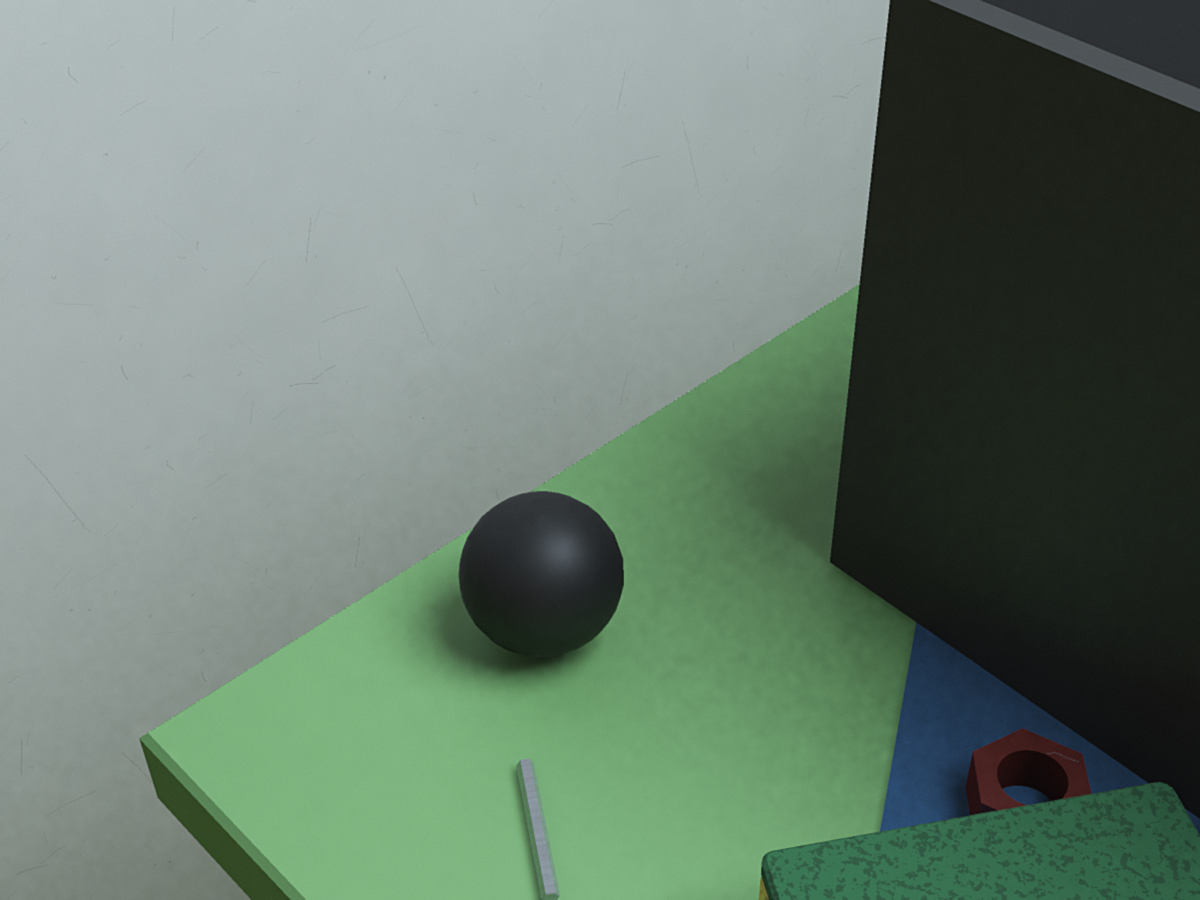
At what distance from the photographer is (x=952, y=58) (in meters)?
0.339

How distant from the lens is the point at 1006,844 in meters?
0.341

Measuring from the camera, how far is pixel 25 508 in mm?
727

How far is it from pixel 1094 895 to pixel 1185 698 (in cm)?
6.3

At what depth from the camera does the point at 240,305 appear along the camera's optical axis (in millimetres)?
758

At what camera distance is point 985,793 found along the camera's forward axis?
0.377 meters

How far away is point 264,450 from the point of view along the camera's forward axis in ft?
2.671

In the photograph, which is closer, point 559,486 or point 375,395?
point 559,486

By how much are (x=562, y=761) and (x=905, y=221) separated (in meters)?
0.155

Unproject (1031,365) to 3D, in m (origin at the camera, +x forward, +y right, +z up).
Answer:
(0.362, 0.095, 0.019)

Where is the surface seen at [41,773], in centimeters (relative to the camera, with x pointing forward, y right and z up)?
(81.2, -27.7, -16.0)

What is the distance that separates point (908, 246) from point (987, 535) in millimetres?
76

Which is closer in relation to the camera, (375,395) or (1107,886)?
(1107,886)

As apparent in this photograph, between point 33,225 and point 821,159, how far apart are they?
0.536 metres

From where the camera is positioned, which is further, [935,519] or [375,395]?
[375,395]

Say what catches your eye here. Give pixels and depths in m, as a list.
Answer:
- ball (541, 574): 0.403 m

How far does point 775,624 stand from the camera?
0.439 metres

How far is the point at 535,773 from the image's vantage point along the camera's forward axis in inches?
15.74
